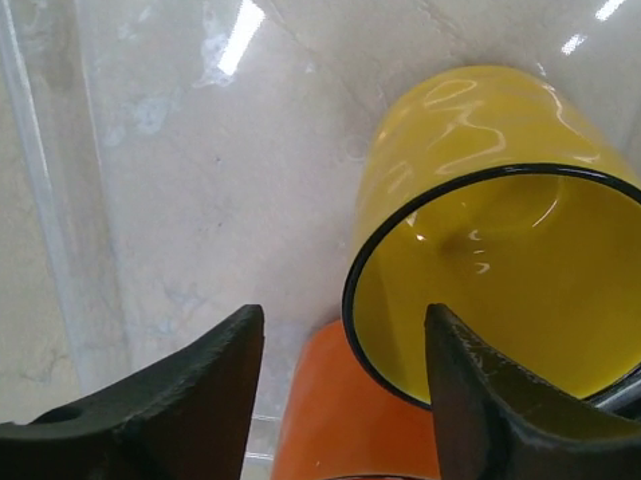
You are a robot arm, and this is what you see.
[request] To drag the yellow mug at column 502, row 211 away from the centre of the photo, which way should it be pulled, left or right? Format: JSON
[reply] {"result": "right"}
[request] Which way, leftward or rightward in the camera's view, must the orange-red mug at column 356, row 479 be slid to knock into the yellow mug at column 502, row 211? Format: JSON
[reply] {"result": "rightward"}
